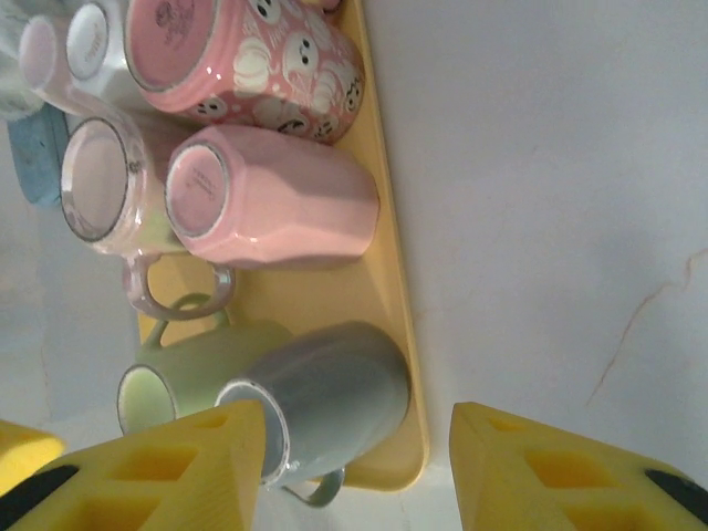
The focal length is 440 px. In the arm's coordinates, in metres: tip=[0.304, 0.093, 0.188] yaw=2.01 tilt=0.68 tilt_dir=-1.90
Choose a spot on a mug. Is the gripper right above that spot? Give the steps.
Mug: at (333, 389)
Spot straight below the gripper: (512, 323)
Error right in the picture ≈ -0.074 m
Error up in the picture ≈ -0.031 m
Picture right, in the arm's axes = (cos(yaw), sin(yaw)) = (cos(2.01), sin(2.01)) = (-0.425, 0.905)
Picture up, in the arm's axes = (-sin(yaw), cos(yaw)) = (-0.905, -0.425)
Move = error right × picture right + error up × picture up = -0.074 × (-0.425, 0.905) + (-0.031) × (-0.905, -0.425) = (0.060, -0.054) m
Goal = tip + move = (0.304, 0.093) + (0.060, -0.054) = (0.364, 0.039) m
Distance to move = √(0.060² + (-0.054)²) = 0.081 m
Lined up (within 0.02 m)? 0.081 ≥ 0.02, so no
